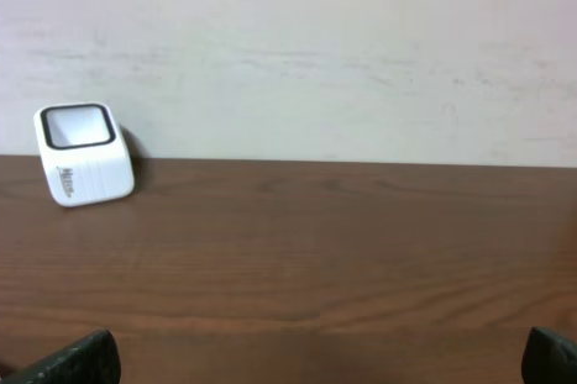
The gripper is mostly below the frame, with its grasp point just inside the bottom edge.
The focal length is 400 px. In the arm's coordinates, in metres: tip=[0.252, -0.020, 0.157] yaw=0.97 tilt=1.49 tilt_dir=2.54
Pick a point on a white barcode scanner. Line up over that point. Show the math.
White barcode scanner: at (85, 156)
Where the gripper would land: below the picture
Offset right in the picture ≈ -0.257 m
Offset up in the picture ≈ 0.352 m
Picture right, in the arm's axes = (cos(yaw), sin(yaw)) = (cos(0.97), sin(0.97)) = (0.565, 0.825)
Picture up, in the arm's axes = (-sin(yaw), cos(yaw)) = (-0.825, 0.565)
Move = offset right × picture right + offset up × picture up = -0.257 × (0.565, 0.825) + 0.352 × (-0.825, 0.565) = (-0.436, -0.013) m
New position = tip + move = (0.252, -0.020) + (-0.436, -0.013) = (-0.184, -0.033) m
Length of the move = √((-0.436)² + (-0.013)²) = 0.436 m
Lined up before moving (within 0.02 m)? 0.436 ≥ 0.02, so no
